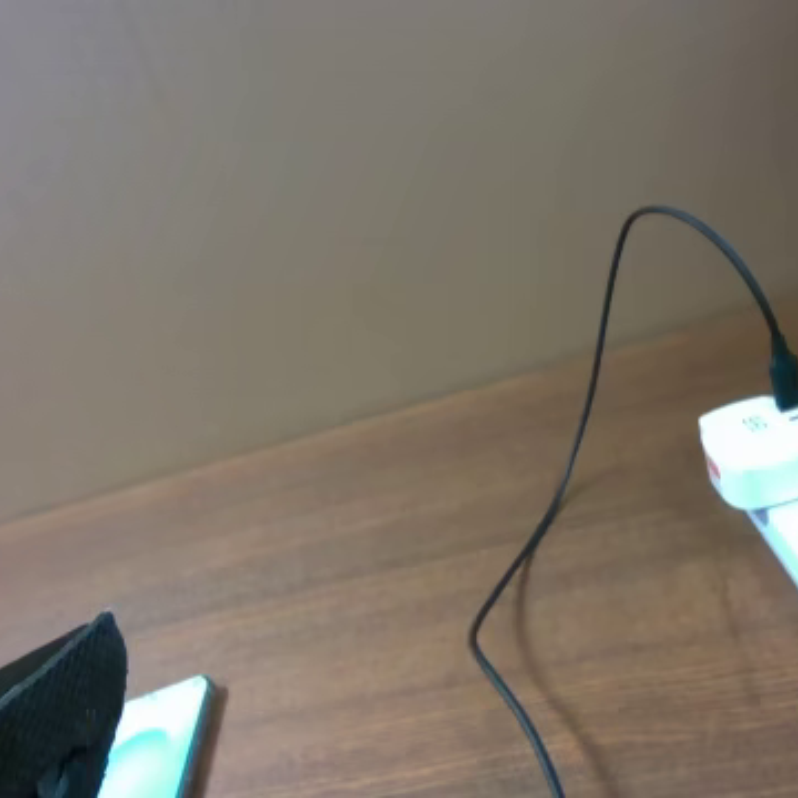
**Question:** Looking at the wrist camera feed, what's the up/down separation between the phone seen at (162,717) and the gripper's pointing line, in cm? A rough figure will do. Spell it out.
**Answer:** Down twenty-four centimetres.

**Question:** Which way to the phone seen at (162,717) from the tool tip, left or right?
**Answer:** Left.

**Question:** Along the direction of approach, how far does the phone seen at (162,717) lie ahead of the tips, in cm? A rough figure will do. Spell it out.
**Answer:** Twenty centimetres.

